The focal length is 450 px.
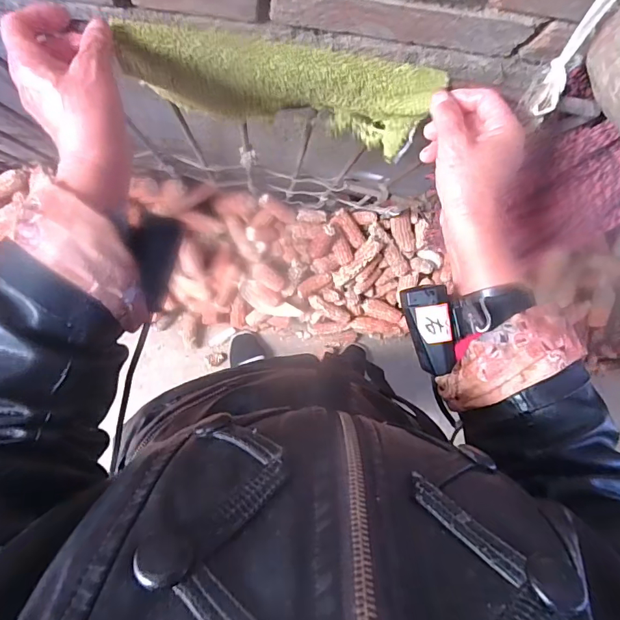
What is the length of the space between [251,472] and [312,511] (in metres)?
0.031

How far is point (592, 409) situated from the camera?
0.953ft

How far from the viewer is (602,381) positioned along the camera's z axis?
1.210 meters

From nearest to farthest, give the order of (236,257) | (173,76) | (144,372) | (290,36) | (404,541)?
(404,541) → (173,76) → (290,36) → (236,257) → (144,372)

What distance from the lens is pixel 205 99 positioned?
40.8 centimetres

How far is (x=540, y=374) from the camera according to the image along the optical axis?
289mm

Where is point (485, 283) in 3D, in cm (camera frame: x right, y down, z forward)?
(12.6, -1.9, 32.4)

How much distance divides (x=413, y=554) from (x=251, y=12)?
0.440 meters

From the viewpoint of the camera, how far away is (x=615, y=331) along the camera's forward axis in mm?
1164

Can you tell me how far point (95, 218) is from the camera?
271 mm

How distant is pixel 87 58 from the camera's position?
0.287 m

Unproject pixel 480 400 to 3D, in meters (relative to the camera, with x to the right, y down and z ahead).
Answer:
(0.118, 0.062, 0.311)

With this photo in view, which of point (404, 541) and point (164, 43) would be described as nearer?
point (404, 541)

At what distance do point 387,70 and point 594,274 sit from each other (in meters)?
0.984

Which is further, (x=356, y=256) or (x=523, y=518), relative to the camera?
(x=356, y=256)

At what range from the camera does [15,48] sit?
28.2cm

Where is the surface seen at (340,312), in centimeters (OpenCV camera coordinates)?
(7.3, 0.5, 108.1)

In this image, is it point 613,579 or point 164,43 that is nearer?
point 613,579

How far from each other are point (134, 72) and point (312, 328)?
0.829 metres

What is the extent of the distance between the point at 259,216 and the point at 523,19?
2.087 ft

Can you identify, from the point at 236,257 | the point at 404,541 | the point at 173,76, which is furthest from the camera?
the point at 236,257

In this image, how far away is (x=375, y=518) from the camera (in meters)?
0.166

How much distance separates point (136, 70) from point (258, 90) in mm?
97
